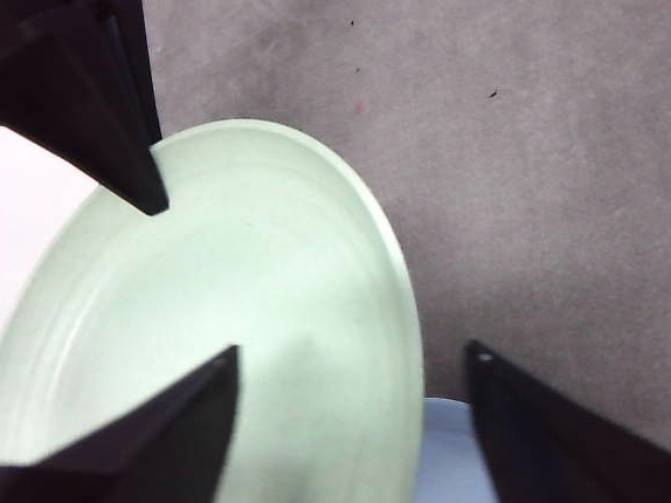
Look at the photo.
- camera-to-pixel (479,295) distance: 13.6 inches
- which farther pixel (84,153) vs pixel (651,324): pixel (651,324)
- farther from camera (pixel (76,114) vs pixel (609,412)): pixel (609,412)
- pixel (560,294) to pixel (189,266) depth separation: 4.2 inches
- dist pixel (189,266) to pixel (609,412): 9.1 inches
